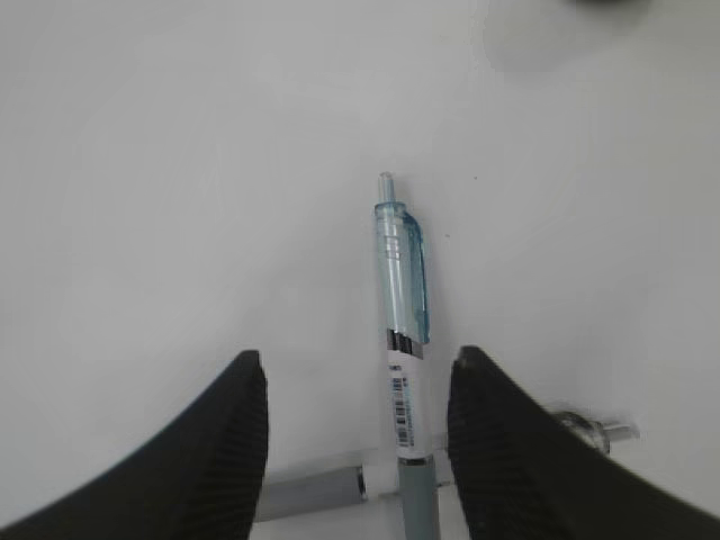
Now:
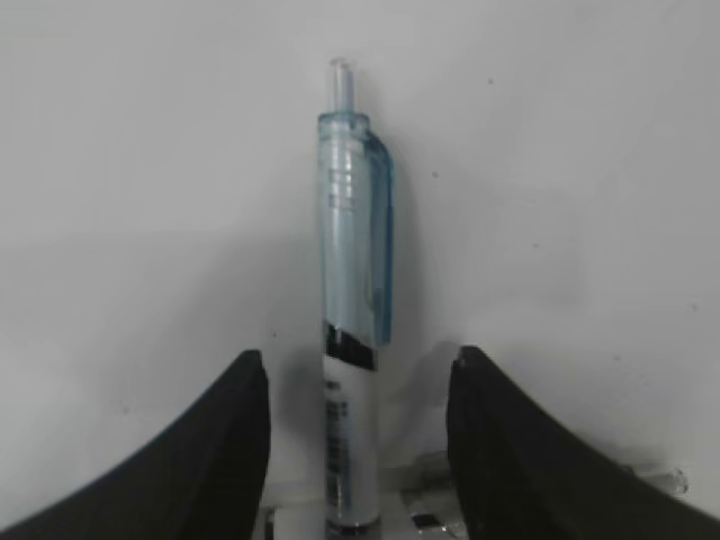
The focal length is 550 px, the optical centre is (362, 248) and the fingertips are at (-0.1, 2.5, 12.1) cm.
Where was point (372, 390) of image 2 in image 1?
[421, 370]
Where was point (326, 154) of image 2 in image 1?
[381, 227]
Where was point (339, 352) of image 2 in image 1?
[398, 347]
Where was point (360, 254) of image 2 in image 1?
[406, 286]
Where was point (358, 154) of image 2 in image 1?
[400, 226]
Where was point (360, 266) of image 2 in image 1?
[406, 293]
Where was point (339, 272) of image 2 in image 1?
[394, 297]
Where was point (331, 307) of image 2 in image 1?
[390, 319]
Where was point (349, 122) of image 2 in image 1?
[393, 207]
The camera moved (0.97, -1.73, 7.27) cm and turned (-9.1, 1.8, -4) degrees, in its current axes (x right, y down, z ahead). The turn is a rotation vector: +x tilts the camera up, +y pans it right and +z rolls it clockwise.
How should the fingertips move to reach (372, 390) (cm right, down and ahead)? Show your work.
Same point in image 1: (421, 370)
Lens distortion: small
Corrected for the turn = (421, 370) rotated by (9.1, -1.8, 4) degrees = (397, 284)
Disparity in y = 284 - 390 = -106 px
Pixels from centre = 284 - 248 = 36 px
Depth = (focal length * move down - pixels from centre * move ahead) / disparity = (550 * (-1.73) - 36 * 7.27) / (-106) = (-951.5 - 261.72) / (-106) = -1213.22 / (-106) = 11.4 cm
Right of the camera = (x - centre x) * depth / focal length = (372 - 362) * 11.4 / 550 = 0.2 cm
Down from the camera = (y - centre y) * depth / focal length = (390 - 248) * 11.4 / 550 = 2.9 cm
From the fingertips = (right, down, depth) - fingertips = (0.2, 2.9, 11.4) - (-0.1, 2.5, 12.1) = (0.3, 0.4, -0.7) cm
Would closing now pinch that exact spot? yes
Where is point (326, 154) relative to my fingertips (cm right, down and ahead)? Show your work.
Same point in image 1: (381, 227)
Lens distortion: small
Corrected for the turn = (381, 227) rotated by (9.1, -1.8, 4) degrees = (368, 139)
Disparity in x = 368 - 326 = 42 px
Pixels from centre = 368 - 362 = 6 px
Depth = (focal length * move right - pixels from centre * move ahead) / disparity = (550 * 0.97 - 6 * 7.27) / 42 = (533.5 - 43.62) / 42 = 489.88 / 42 = 11.7 cm
Right of the camera = (x - centre x) * depth / focal length = (326 - 362) * 11.7 / 550 = -0.8 cm
Down from the camera = (y - centre y) * depth / focal length = (154 - 248) * 11.7 / 550 = -2.0 cm
From the fingertips = (right, down, depth) - fingertips = (-0.8, -2.0, 11.7) - (-0.1, 2.5, 12.1) = (-0.7, -4.5, -0.4) cm
Would closing now pinch that exact spot? no
